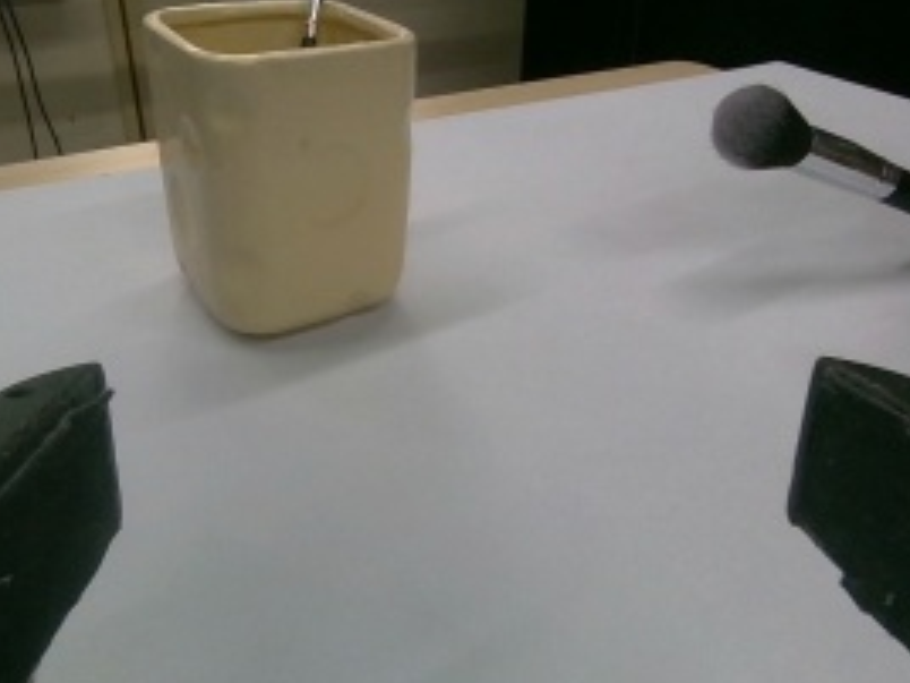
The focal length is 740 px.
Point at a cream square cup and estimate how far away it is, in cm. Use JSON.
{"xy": [283, 117], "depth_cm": 23.8}
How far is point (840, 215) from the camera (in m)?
0.402
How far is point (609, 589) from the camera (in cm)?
20.0
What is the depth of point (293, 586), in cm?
19.8
